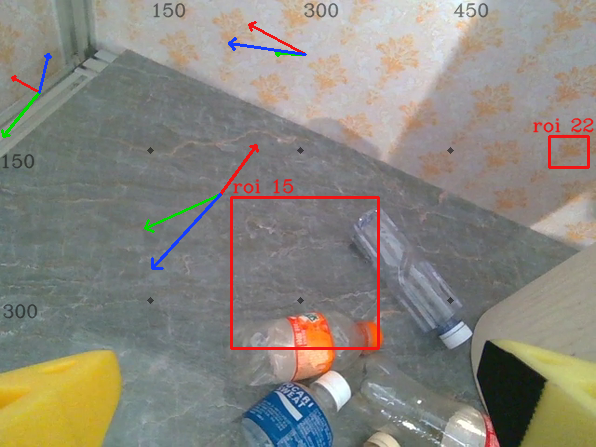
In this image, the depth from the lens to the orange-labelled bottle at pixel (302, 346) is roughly 0.32 m.
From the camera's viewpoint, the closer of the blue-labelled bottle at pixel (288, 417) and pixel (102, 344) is the blue-labelled bottle at pixel (288, 417).
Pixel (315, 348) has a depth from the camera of 0.32 m.
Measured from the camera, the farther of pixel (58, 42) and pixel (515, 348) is pixel (58, 42).
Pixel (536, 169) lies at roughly 0.55 m from the camera.
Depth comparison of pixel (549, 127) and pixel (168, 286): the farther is pixel (549, 127).
